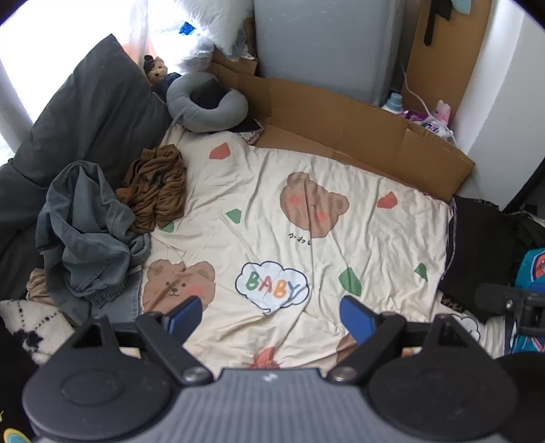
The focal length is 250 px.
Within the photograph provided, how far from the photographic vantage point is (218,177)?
0.770m

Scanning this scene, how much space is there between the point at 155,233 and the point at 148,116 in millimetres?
411

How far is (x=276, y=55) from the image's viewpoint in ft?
2.377

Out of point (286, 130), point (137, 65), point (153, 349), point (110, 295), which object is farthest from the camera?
point (286, 130)

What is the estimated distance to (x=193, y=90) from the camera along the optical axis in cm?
77.2

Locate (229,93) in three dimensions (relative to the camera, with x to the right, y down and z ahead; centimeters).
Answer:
(-15.8, -52.4, 82.5)

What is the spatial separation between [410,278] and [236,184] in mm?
578

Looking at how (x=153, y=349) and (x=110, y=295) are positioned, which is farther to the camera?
(x=110, y=295)

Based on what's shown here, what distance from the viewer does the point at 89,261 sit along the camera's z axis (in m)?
0.512

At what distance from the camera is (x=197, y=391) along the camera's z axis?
4.9 cm

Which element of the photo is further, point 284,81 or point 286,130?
point 286,130

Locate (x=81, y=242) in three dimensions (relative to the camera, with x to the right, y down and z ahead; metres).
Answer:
(-0.463, 0.022, 0.481)

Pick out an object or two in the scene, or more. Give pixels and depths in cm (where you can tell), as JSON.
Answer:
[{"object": "folded black garment", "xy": [477, 245], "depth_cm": 51.3}, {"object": "patterned white knit", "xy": [31, 324]}, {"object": "crumpled grey garment", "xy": [85, 235], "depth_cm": 51.7}, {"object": "grey neck pillow", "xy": [208, 106], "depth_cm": 80.2}, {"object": "small teddy", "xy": [157, 70], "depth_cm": 71.6}, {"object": "cream bear-print blanket", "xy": [273, 211], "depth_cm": 71.0}]

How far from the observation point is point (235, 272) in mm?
620

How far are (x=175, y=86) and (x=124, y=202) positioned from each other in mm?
459

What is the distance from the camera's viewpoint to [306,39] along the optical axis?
625 millimetres

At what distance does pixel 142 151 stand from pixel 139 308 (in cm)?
48.7

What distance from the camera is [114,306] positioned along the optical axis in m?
0.553
